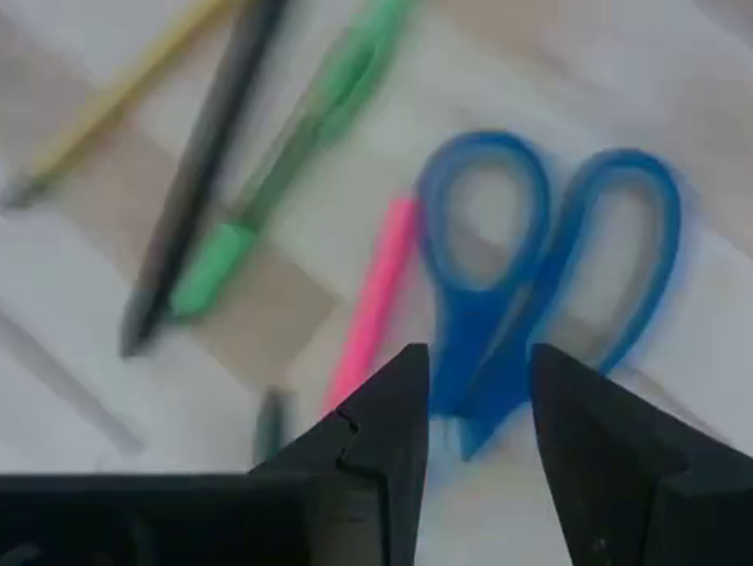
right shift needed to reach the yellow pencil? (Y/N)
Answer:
N
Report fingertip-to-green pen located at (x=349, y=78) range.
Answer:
approx. 105 mm
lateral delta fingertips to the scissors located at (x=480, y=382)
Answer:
right 5 mm
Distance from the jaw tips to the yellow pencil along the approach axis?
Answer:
approx. 107 mm
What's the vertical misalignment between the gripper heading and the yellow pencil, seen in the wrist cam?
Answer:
up 42 mm
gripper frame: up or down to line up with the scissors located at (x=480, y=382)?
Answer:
down
